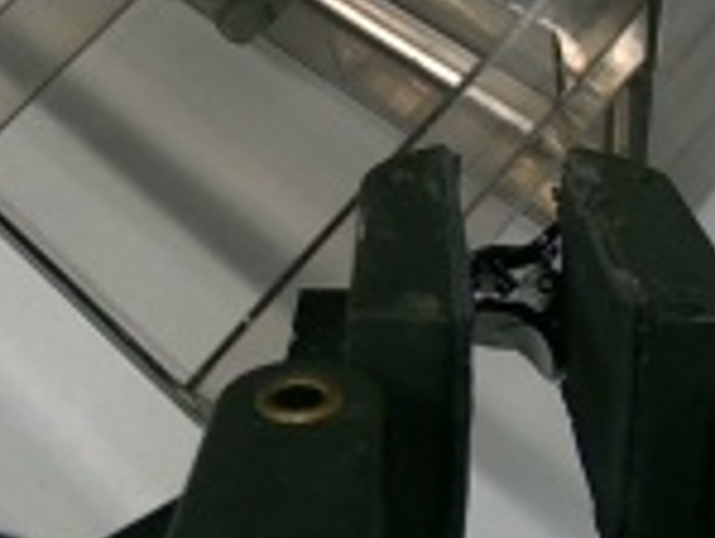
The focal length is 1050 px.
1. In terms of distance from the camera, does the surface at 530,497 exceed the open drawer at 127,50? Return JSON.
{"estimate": false}
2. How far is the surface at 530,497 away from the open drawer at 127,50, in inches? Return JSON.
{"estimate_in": 5.9}
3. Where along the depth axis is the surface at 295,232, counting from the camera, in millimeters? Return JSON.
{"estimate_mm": 235}
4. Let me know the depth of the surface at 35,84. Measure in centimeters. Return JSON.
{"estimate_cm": 26.8}
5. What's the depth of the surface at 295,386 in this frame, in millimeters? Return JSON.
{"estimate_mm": 72}
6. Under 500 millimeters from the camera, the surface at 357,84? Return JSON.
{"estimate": true}
